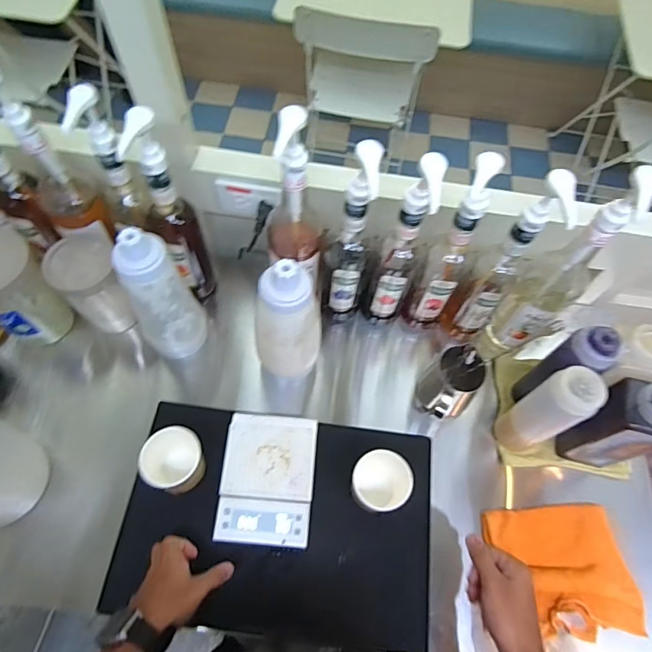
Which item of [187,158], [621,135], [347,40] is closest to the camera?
[187,158]

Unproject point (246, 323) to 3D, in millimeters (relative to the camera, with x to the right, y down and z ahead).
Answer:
(-224, -7, 1281)

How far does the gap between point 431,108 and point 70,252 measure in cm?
212.4

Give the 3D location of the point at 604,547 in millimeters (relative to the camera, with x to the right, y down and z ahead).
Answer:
(416, 331, 683)

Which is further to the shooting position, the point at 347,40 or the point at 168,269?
the point at 347,40

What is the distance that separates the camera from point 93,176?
0.689 meters

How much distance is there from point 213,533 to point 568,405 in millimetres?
503

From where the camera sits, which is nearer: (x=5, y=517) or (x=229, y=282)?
(x=5, y=517)

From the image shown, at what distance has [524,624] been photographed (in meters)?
0.483

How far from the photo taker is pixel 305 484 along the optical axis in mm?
676

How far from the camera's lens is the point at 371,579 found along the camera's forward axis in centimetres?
66.1

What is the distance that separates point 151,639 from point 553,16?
2492mm

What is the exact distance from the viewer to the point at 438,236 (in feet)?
2.245

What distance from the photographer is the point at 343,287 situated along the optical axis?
747 mm

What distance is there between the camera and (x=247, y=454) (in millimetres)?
693

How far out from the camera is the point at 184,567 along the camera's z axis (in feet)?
1.862

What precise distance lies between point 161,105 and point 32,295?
1.120 feet

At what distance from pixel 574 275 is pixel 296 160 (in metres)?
0.425

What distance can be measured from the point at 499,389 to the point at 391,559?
0.336 m

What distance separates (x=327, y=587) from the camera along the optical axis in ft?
2.163

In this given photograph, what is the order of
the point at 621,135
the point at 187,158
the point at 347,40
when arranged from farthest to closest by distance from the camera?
the point at 621,135, the point at 347,40, the point at 187,158

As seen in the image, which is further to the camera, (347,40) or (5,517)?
(347,40)

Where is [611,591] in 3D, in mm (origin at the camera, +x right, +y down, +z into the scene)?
(398, 371, 639)
